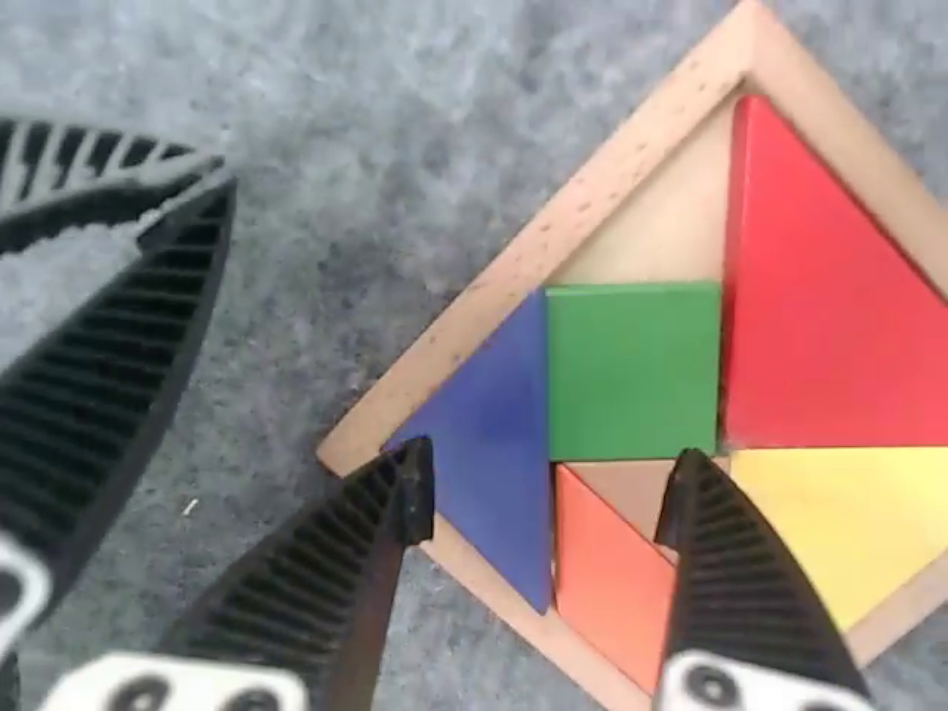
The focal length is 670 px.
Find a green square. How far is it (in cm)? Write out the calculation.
Location: (633, 369)
Edges: (632, 285), (637, 458)
Span in pixels = √((637 - 632)² + (458 - 285)²) = 173 px
Physical span ≈ 3.6 cm
Distance from the camera = focal length × physical span / span in pixels = 670 × 3.6 / 173 = 13.9 cm
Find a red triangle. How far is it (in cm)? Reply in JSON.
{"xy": [830, 282], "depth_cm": 13.1}
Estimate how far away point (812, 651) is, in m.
0.08
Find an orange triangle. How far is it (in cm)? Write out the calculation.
Location: (606, 585)
Edges: (566, 622), (642, 537)
Span in pixels = √((642 - 566)² + (622 - 537)²) = 114 px
Physical span ≈ 2.5 cm
Distance from the camera = focal length × physical span / span in pixels = 670 × 2.5 / 114 = 14.7 cm
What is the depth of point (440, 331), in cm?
13.7
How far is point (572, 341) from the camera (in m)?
0.14
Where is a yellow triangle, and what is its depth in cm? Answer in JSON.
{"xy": [843, 519], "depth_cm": 14.0}
